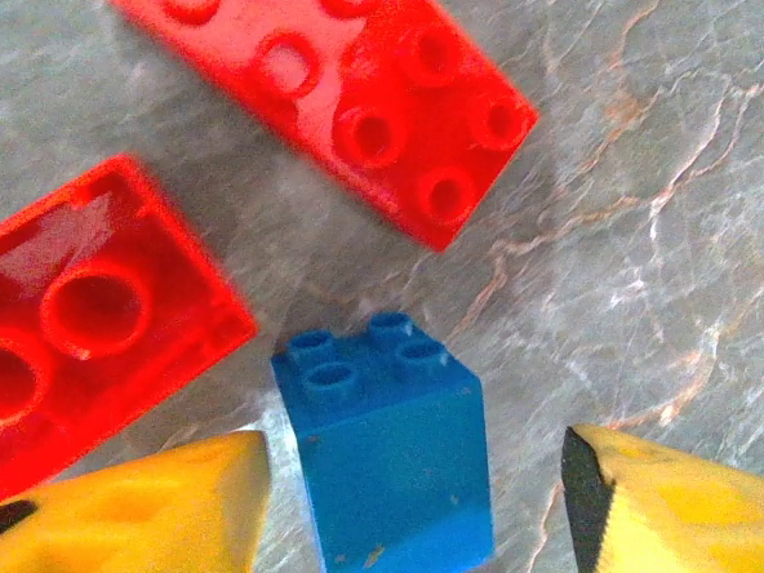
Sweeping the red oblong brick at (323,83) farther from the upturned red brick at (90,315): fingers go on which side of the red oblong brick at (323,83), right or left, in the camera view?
left
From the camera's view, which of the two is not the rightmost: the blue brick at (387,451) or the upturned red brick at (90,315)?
the upturned red brick
